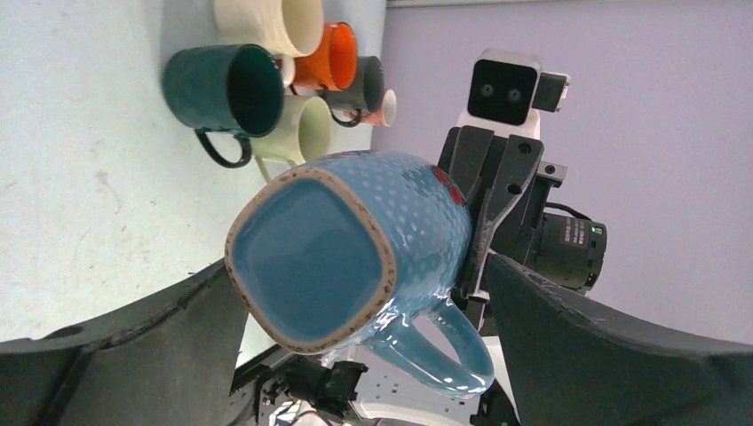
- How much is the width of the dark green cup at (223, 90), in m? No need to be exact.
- 0.11 m
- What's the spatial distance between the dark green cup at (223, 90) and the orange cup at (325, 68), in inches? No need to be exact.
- 8 in
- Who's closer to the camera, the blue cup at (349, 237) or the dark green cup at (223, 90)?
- The blue cup
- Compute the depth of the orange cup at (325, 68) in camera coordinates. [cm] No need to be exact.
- 50 cm
